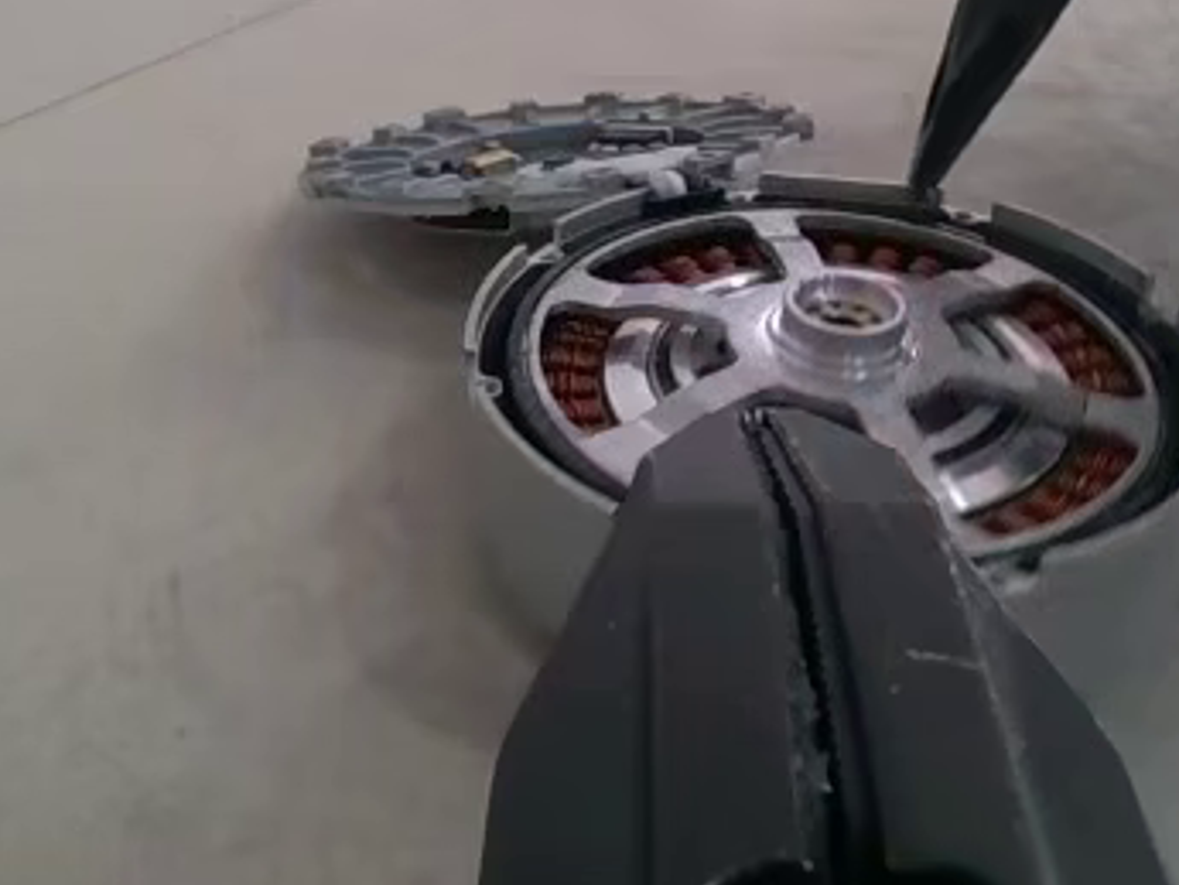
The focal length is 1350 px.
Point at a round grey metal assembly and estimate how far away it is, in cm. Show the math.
Pixel: (527, 165)
Endpoints: (306, 187), (792, 142)
Size in pixels = √((792 − 306)² + (187 − 142)²) = 488 px
True size ≈ 8.5 cm
Depth = focal length × true size / size in pixels = 1350 × 8.5 / 488 = 23.5 cm
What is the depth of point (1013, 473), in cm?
15.5
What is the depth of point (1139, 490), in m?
0.150
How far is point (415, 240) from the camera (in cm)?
23.7
